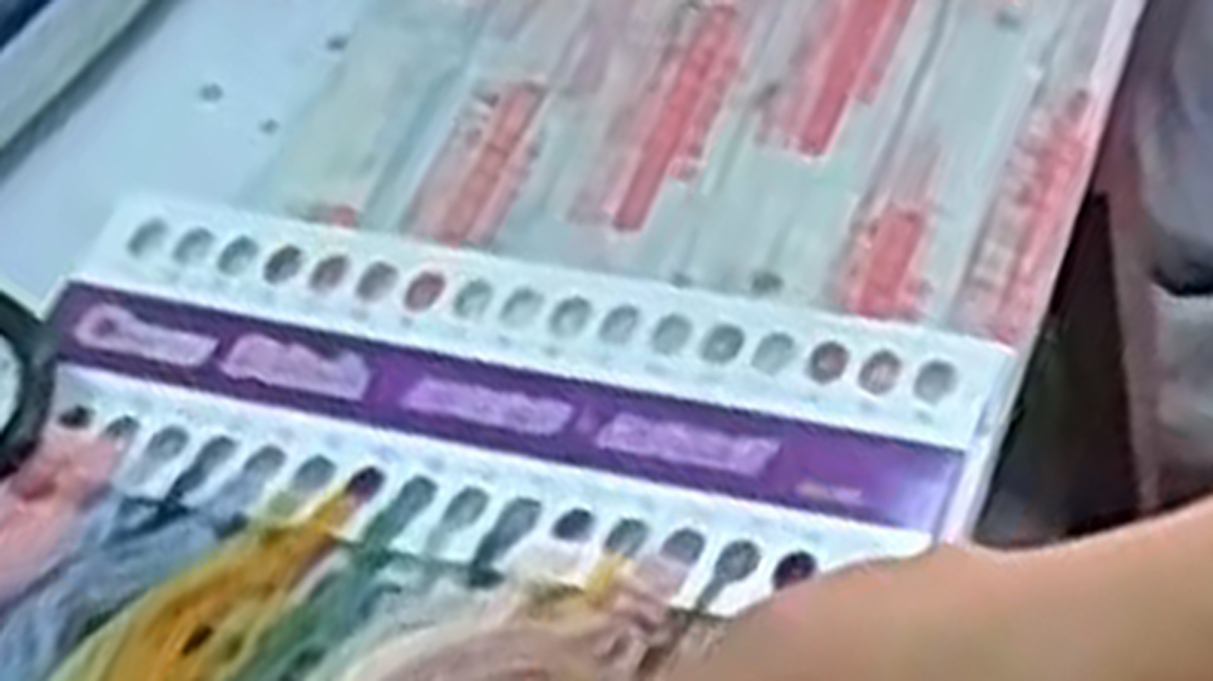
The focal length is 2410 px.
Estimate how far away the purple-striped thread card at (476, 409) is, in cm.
57.0
